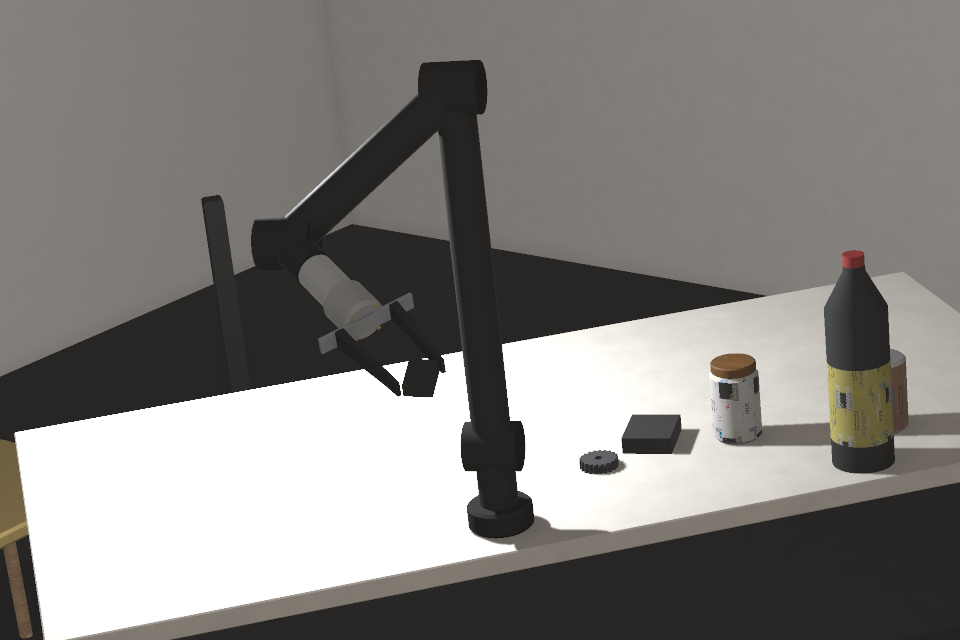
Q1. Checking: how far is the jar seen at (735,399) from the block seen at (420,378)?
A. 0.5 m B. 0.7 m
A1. B

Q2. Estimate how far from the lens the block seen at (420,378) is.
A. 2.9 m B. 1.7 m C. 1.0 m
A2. A

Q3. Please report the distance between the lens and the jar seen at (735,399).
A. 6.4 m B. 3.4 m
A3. B

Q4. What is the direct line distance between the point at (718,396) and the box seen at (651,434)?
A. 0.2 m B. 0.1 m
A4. B

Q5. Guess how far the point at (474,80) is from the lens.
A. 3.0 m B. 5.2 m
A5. A

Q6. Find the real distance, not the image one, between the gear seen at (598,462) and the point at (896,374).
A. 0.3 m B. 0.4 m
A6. B

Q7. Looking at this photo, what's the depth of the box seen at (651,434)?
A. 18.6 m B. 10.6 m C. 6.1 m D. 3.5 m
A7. D

